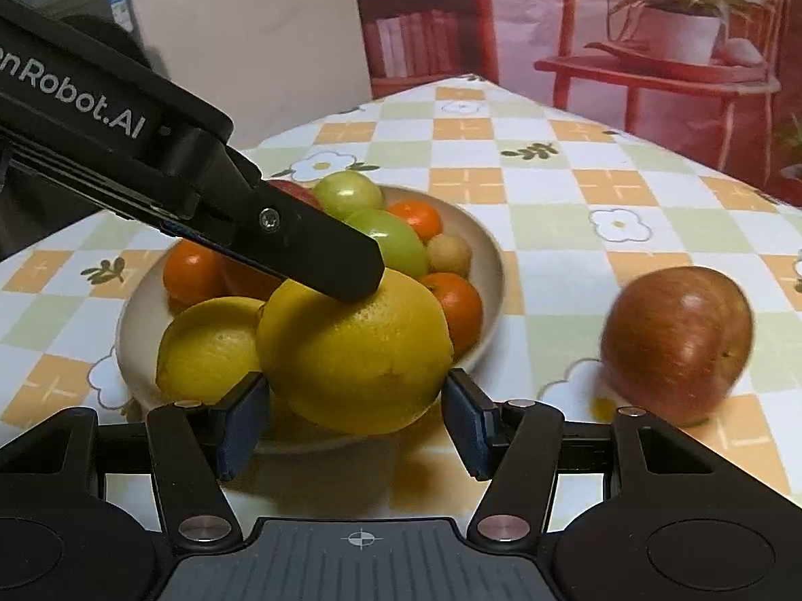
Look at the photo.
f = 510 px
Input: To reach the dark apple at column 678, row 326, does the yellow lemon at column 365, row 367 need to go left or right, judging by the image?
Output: Right.
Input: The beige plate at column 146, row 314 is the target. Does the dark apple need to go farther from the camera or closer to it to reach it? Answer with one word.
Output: Farther.
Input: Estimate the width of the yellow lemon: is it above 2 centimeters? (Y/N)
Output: Y.
